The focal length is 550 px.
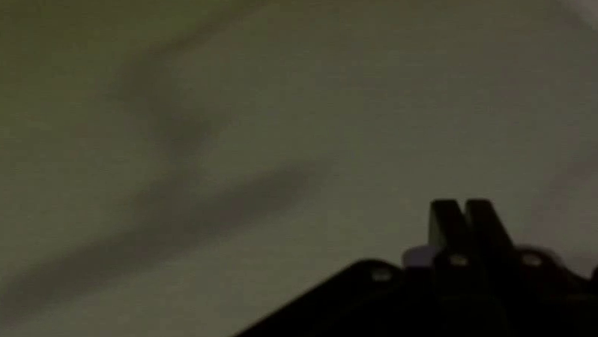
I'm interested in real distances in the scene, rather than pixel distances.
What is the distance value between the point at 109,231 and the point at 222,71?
289 mm

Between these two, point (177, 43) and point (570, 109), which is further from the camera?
point (177, 43)

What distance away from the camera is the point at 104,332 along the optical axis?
14.02 inches

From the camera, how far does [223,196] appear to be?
17.96 inches

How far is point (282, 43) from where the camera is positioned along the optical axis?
0.725 metres

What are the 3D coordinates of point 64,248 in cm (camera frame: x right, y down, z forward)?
(-17.7, 6.1, 44.2)

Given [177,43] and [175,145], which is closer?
[175,145]

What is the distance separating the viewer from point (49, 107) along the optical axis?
0.682 meters

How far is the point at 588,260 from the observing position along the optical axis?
0.319 m

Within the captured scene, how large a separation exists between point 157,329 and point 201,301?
0.030m

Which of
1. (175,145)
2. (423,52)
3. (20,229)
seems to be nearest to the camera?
(20,229)

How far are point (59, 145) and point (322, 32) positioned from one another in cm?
34.1

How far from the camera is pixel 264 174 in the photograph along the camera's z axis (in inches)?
18.56

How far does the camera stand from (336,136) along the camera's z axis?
1.642ft

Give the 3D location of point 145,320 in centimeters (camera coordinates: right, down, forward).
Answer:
(-9.6, 9.6, 35.7)

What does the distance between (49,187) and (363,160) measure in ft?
0.934

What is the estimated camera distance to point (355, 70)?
0.612 m

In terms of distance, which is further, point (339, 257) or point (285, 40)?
point (285, 40)

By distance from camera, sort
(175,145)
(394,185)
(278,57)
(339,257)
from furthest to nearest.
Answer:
(278,57) > (175,145) > (394,185) > (339,257)

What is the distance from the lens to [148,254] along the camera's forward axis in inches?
16.25

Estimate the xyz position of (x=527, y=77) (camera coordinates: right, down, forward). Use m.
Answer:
(0.225, -0.090, 0.522)

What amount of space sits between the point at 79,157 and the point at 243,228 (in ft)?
0.762

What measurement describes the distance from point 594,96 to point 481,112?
10.2 centimetres
